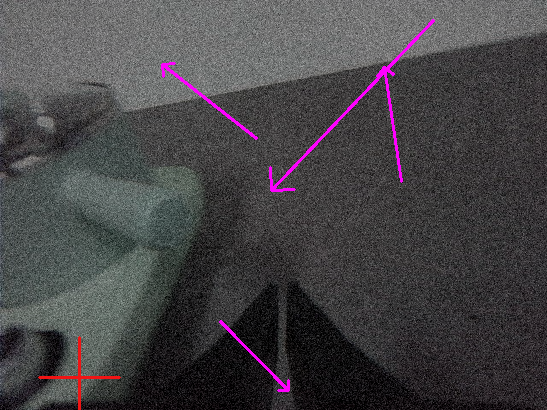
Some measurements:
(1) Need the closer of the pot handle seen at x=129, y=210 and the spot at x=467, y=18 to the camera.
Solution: The pot handle seen at x=129, y=210 is the nearer one.
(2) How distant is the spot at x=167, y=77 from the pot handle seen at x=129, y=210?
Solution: About 60.4 centimeters apart.
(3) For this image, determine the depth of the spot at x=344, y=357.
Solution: Its depth is about 7.9 centimeters.
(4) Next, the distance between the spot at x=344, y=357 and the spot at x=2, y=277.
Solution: That's roughly 24.3 centimeters.
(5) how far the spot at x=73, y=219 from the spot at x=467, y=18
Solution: Roughly 63.3 centimeters.
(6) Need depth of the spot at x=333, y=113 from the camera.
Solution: The camera is 53.6 centimeters from the spot at x=333, y=113.
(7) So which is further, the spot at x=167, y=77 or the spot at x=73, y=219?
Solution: The spot at x=167, y=77 is the farther one.
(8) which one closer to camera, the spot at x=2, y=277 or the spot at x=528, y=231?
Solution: The nearer one is the spot at x=2, y=277.
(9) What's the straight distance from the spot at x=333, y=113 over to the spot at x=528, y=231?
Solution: Just about 31.4 centimeters.
